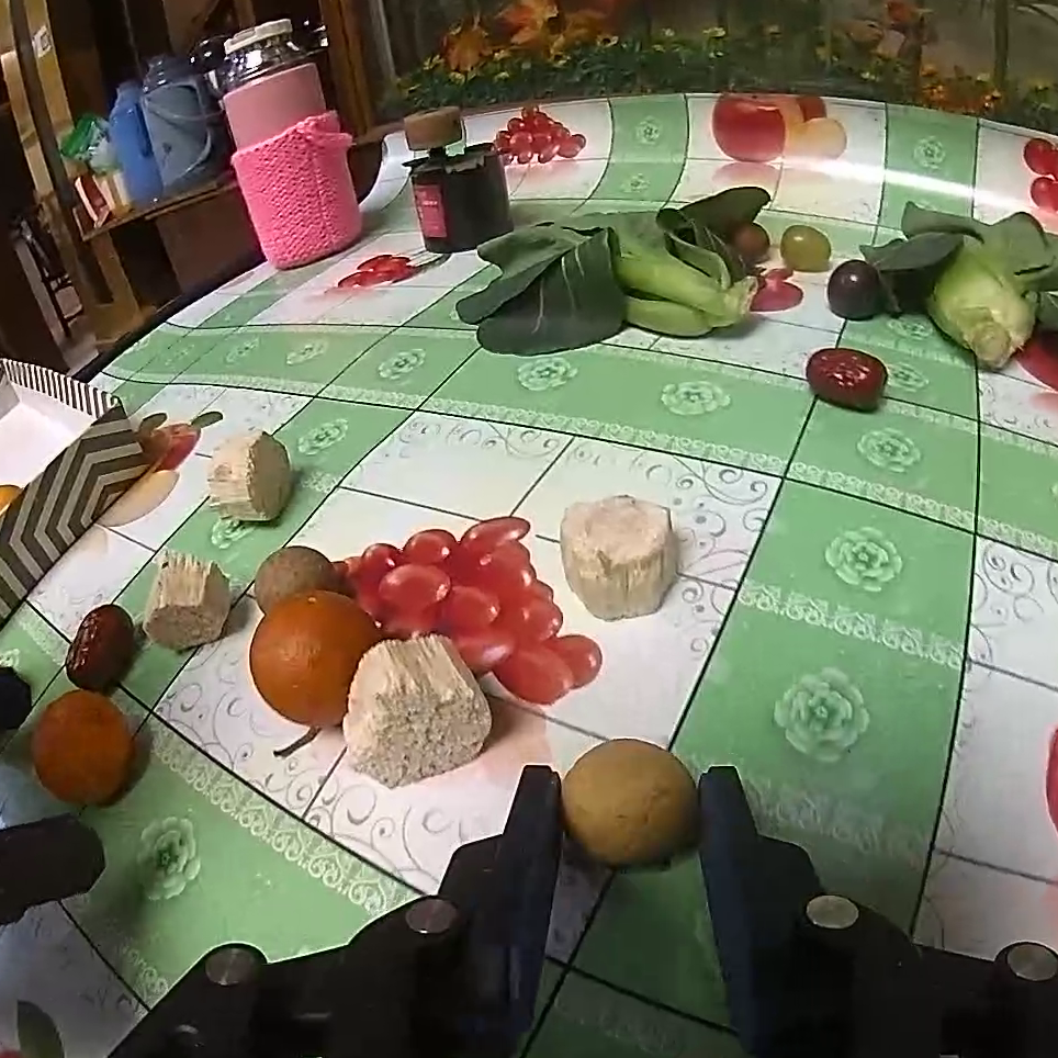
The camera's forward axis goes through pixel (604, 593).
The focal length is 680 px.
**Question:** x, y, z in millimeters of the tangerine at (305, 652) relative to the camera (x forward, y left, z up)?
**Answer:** (129, 66, -8)

